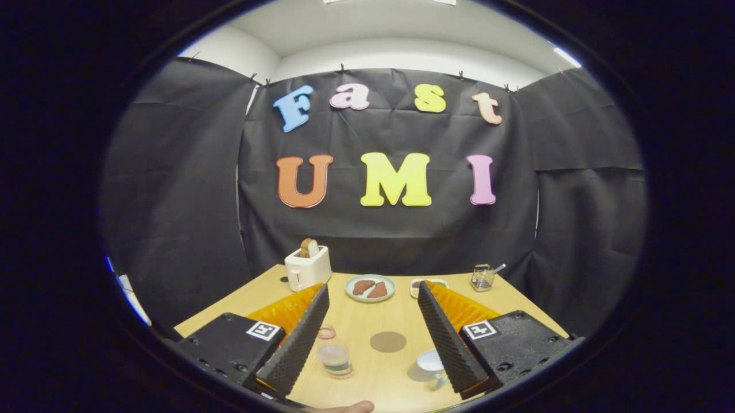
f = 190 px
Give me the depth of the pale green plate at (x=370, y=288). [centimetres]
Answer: 69.5cm
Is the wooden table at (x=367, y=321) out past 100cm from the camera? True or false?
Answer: false
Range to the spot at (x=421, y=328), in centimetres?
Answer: 41.5cm
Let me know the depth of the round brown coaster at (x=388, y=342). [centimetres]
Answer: 36.1cm
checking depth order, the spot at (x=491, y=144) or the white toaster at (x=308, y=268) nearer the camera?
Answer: the white toaster at (x=308, y=268)
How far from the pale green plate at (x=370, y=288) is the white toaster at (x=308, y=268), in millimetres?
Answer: 262mm
